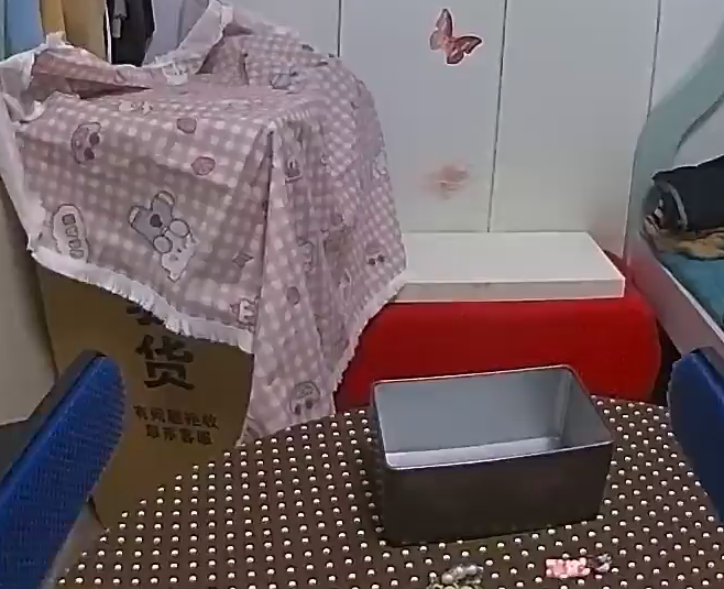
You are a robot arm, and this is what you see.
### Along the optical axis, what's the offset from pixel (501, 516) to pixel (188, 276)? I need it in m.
0.53

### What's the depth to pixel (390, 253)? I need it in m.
1.49

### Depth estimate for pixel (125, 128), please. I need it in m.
0.92

